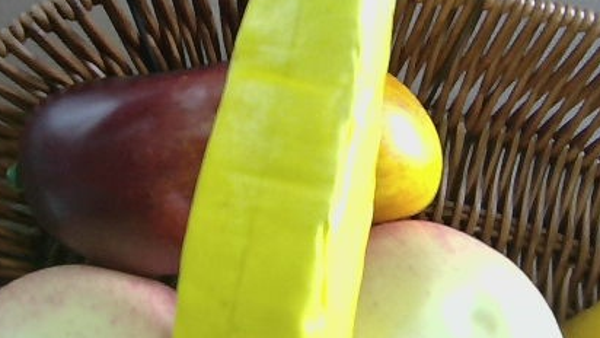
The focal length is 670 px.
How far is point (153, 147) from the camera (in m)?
0.17
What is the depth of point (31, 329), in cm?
16.0
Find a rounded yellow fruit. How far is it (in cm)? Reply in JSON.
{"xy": [408, 174], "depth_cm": 18.7}
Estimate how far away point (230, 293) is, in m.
0.14
